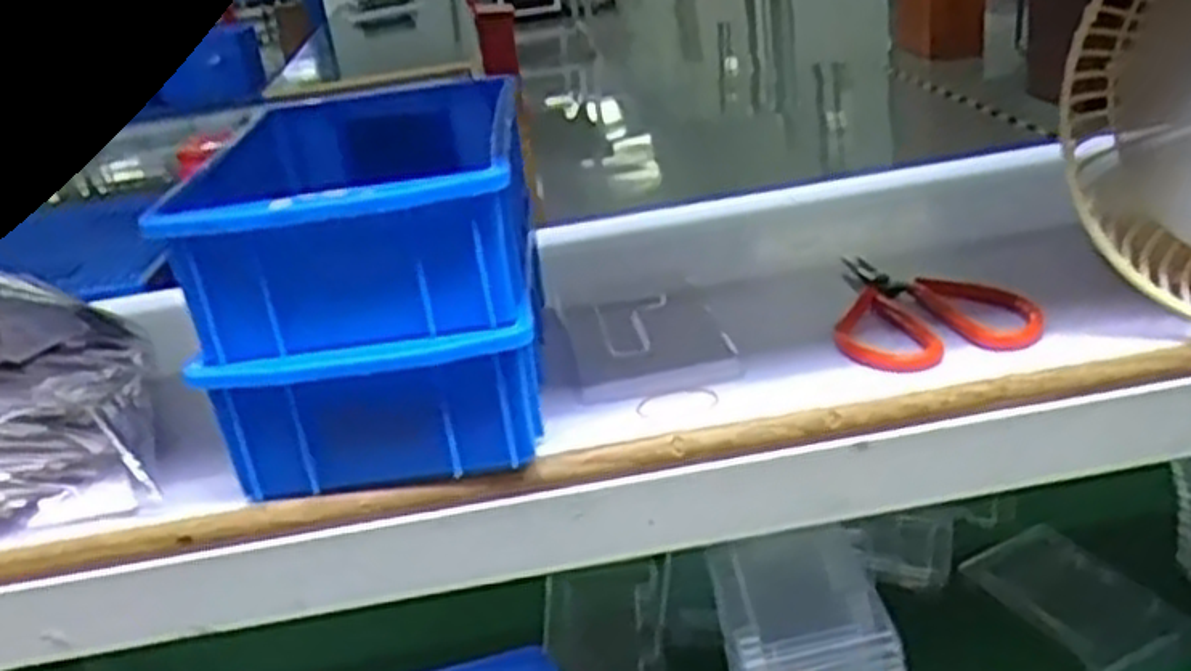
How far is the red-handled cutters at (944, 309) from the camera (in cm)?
52.3
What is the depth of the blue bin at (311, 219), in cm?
48.9
